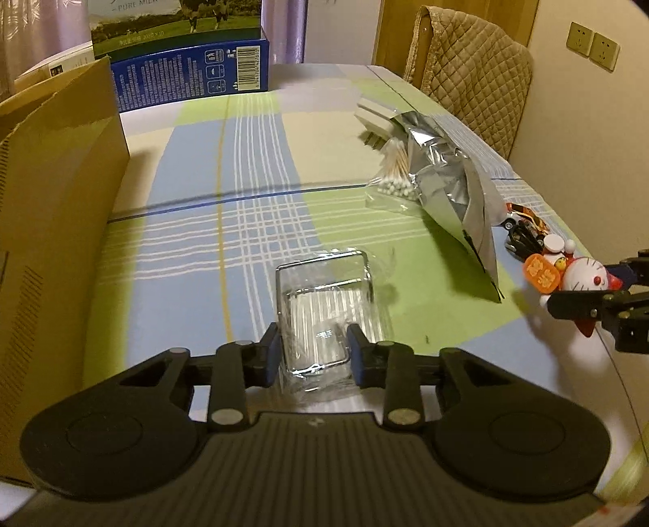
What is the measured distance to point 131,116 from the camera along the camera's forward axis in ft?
1.24

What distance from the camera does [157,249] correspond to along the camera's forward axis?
0.708ft

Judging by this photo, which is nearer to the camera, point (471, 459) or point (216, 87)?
point (471, 459)

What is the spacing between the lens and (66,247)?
149 mm

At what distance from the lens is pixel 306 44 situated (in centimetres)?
116.5

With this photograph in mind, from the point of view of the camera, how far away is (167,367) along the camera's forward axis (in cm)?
8.4

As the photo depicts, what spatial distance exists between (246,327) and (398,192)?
0.19m

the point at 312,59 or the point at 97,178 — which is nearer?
the point at 97,178

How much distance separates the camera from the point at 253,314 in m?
0.19

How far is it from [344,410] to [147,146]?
35.6 cm

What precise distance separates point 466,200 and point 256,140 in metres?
0.24

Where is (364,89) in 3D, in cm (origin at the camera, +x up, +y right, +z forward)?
(29.9, 8.7, 48.1)

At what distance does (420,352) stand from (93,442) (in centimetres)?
17.7

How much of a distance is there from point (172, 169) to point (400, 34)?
62.0 cm

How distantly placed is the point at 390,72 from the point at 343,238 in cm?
56.1

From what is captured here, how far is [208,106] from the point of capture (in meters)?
0.39

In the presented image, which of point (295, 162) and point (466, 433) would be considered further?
point (295, 162)

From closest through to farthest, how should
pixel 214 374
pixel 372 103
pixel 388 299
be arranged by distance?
pixel 214 374 < pixel 388 299 < pixel 372 103

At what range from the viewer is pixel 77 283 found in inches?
6.29

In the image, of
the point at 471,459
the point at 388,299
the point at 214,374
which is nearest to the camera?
the point at 471,459

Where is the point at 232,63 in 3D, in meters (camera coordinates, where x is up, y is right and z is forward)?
(0.298, -0.130, 0.386)

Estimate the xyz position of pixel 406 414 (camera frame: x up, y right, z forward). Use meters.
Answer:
(-0.036, 0.021, 0.061)

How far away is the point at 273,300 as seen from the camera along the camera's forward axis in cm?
19.6
